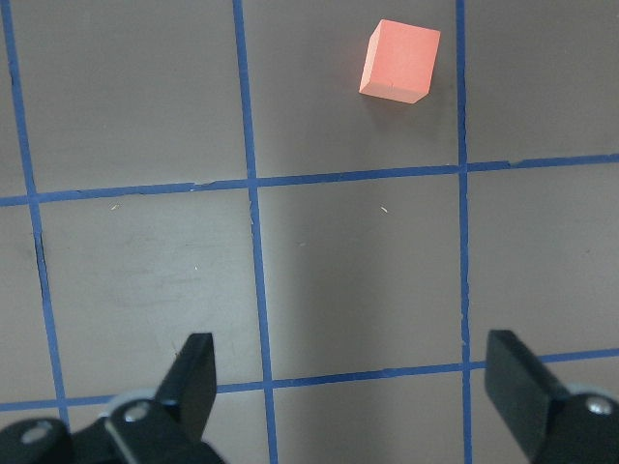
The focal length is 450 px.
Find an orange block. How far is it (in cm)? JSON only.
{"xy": [400, 58], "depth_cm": 43.7}
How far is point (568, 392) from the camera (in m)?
0.109
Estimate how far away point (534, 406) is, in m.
0.111
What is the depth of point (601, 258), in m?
0.541
